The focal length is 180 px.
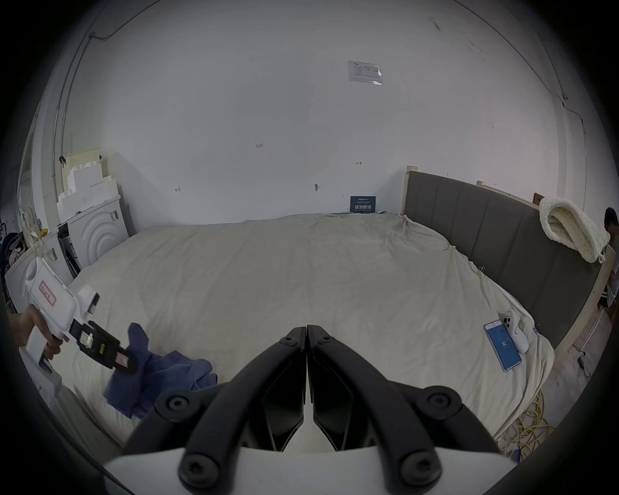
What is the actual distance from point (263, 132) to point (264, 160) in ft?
0.579

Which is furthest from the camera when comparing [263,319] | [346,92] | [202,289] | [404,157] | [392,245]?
[404,157]

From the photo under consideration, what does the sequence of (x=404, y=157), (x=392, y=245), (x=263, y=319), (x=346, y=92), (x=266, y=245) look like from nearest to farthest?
(x=263, y=319), (x=392, y=245), (x=266, y=245), (x=346, y=92), (x=404, y=157)

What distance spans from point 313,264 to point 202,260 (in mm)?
448

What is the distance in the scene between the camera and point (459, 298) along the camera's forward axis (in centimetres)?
40.2

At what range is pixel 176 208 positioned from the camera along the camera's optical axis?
1.109 m

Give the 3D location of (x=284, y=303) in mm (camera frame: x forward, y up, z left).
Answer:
(462, -145, 67)

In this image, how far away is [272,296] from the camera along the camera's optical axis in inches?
19.10

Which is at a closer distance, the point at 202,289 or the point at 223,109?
the point at 202,289

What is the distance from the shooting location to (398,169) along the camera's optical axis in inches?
42.20

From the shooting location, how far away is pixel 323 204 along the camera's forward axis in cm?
116.7

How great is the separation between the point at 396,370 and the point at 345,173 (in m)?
1.075

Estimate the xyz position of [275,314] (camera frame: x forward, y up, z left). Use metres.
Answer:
(0.429, -0.163, 0.085)

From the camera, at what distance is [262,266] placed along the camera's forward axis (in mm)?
622

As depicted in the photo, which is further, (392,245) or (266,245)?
(266,245)

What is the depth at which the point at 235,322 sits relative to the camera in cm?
39.9

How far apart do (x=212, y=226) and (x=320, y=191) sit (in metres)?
0.721

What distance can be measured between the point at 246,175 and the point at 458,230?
118.1 cm

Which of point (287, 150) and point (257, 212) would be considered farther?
point (257, 212)

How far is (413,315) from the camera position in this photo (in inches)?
15.32

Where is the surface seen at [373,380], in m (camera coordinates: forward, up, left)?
(0.053, -0.049, -0.023)

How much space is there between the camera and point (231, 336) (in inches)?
14.33

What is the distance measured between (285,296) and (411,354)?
0.346 metres
